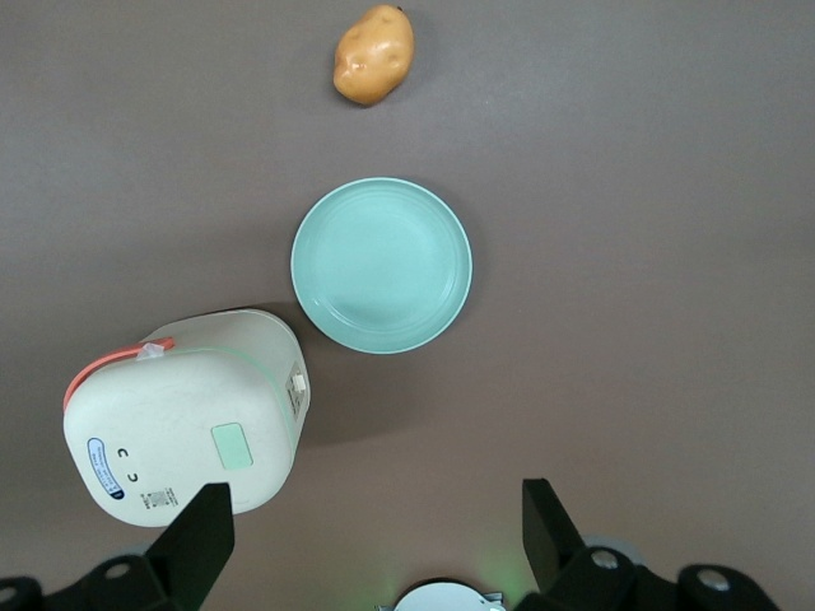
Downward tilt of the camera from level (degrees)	73°
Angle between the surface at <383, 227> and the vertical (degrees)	89°
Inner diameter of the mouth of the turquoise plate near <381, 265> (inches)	7 inches
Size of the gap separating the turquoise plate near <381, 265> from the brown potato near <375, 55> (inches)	3 inches
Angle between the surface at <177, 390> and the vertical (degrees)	76°
